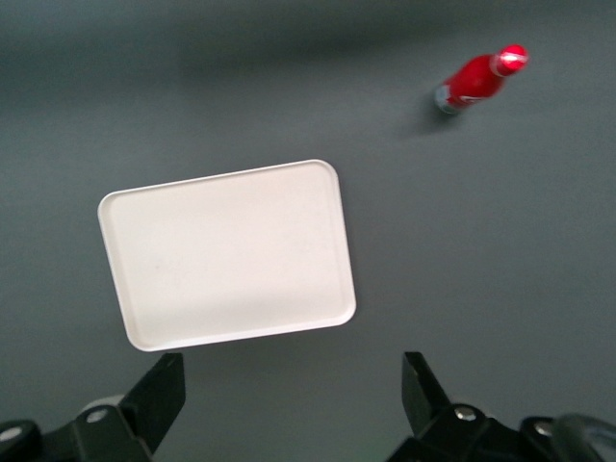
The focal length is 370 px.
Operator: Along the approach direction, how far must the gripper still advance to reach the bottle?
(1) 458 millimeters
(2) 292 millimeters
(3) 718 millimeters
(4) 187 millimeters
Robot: 2
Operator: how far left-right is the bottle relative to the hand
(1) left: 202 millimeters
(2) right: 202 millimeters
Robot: 2
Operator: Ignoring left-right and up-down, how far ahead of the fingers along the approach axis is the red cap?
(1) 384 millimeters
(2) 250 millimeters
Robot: 2
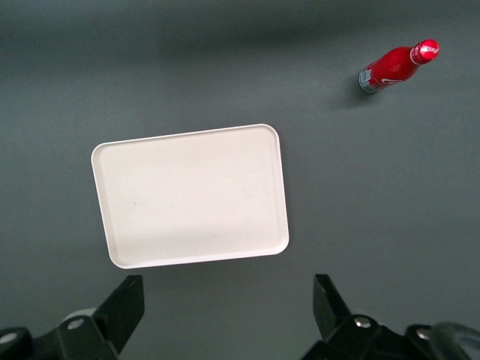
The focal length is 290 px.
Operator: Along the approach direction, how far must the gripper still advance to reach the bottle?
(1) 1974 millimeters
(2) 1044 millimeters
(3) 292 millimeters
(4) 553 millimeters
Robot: 3
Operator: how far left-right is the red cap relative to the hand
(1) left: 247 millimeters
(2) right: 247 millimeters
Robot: 2
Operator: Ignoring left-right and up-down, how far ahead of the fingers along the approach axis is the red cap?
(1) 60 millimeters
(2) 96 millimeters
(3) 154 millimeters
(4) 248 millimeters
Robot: 4
